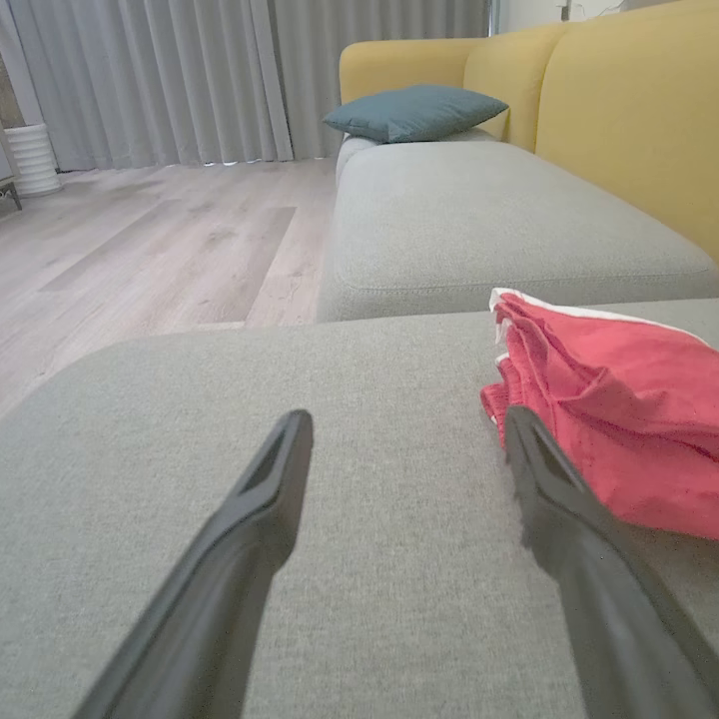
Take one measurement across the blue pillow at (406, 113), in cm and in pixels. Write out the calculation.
True size ≈ 64.9 cm
Opposite edges: (324, 118), (506, 108)
Size in pixels = √((506 − 324)² + (118 − 108)²) = 182 px
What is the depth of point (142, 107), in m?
3.256
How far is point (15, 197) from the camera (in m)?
2.491
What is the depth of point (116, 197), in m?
2.663
